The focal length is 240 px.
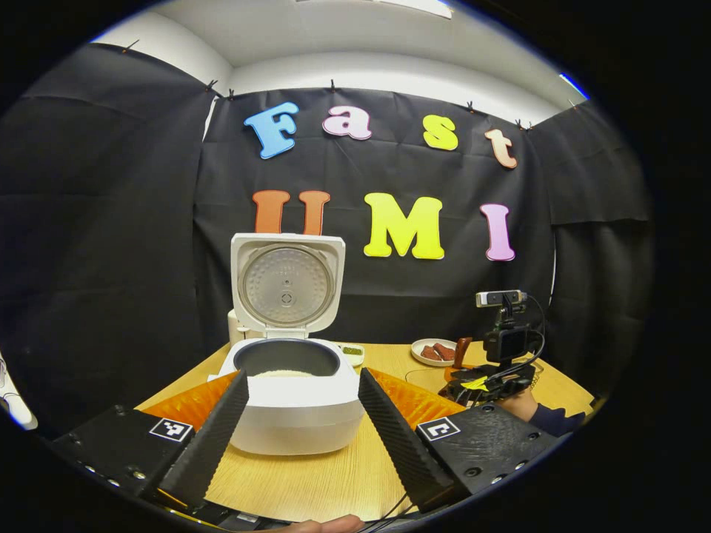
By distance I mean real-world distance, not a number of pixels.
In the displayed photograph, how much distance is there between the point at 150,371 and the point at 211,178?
0.937 metres

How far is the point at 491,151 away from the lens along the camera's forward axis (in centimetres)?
91.6

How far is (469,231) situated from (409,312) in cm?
46.6

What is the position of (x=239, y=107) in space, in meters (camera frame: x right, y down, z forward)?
(-0.529, -0.932, 0.830)

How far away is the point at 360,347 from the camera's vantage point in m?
0.733

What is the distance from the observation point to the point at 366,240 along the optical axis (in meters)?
0.914

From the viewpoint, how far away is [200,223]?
798 mm

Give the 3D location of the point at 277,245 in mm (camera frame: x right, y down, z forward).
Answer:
(-144, -45, 420)

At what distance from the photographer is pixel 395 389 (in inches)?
4.56

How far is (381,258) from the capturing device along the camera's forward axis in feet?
3.008

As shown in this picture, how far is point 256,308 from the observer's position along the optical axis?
44.2cm

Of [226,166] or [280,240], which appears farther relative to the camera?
[226,166]

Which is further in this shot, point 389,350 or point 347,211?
point 347,211

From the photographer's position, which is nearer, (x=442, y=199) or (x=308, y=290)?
(x=308, y=290)

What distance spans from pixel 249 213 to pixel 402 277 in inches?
26.74

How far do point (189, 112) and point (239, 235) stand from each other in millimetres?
875

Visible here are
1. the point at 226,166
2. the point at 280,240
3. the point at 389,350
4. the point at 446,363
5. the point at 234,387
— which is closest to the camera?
the point at 234,387

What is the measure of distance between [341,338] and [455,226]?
70.3 centimetres

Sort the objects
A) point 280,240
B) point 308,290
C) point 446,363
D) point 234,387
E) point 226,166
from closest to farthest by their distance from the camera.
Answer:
1. point 234,387
2. point 280,240
3. point 308,290
4. point 446,363
5. point 226,166

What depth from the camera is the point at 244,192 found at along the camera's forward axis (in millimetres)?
856

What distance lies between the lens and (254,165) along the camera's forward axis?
86.2cm

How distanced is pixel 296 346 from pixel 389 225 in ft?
2.125

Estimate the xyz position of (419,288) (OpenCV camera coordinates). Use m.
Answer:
(0.259, 0.097, 0.921)
